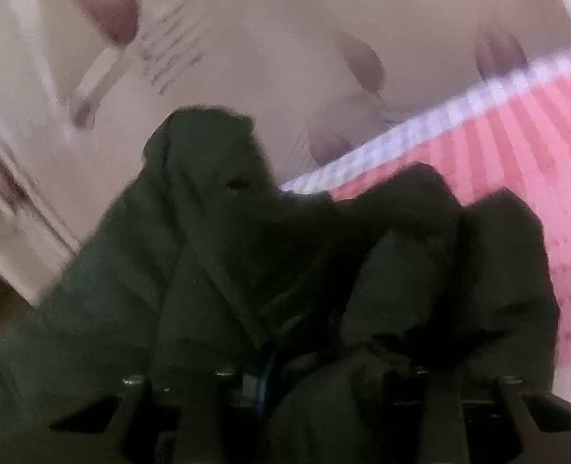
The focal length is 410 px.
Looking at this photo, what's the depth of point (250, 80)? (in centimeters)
Roughly 49.1 centimeters

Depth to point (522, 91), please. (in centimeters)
Roughly 32.4 centimeters

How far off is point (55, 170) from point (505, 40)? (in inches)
Roughly 31.1 inches

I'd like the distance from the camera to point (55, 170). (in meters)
Roughly 0.737 meters

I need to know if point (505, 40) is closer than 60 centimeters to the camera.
Yes

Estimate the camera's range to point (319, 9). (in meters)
Roughly 0.388 meters

